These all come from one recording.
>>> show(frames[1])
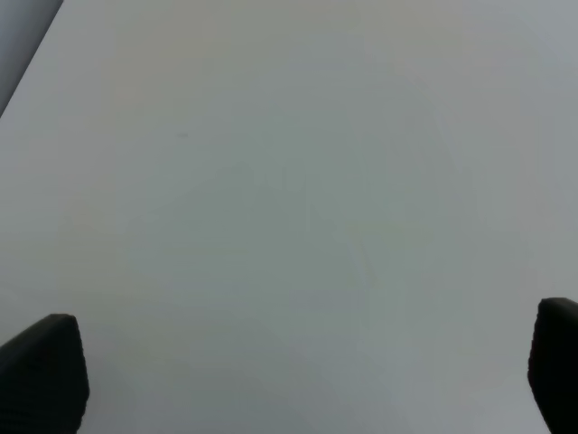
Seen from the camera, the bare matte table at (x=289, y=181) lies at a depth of 44 centimeters.
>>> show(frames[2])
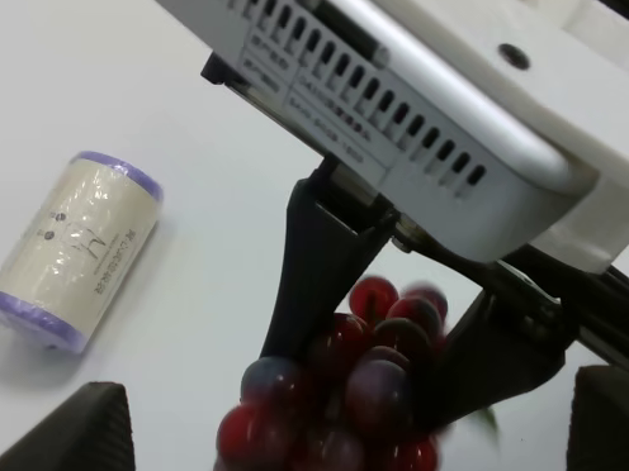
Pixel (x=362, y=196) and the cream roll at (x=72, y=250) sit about 31 centimeters from each other.
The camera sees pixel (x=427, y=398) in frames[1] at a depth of 36 centimeters.
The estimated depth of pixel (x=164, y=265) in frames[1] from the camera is 40 centimeters.
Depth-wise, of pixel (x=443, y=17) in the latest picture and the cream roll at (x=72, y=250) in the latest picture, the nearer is pixel (x=443, y=17) in the latest picture.
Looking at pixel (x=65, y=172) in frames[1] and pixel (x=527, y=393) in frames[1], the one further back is pixel (x=65, y=172) in frames[1].
